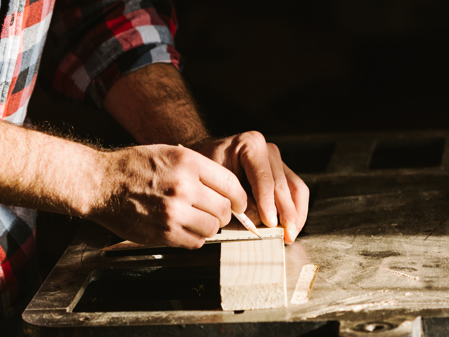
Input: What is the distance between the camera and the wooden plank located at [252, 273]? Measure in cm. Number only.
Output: 66
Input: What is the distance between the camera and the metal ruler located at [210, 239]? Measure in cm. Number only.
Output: 77
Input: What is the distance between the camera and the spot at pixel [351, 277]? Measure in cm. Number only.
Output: 68
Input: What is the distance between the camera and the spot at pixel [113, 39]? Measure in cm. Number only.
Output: 99
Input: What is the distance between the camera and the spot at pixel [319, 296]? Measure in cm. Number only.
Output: 64
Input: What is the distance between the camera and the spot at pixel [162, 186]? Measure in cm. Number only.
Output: 70
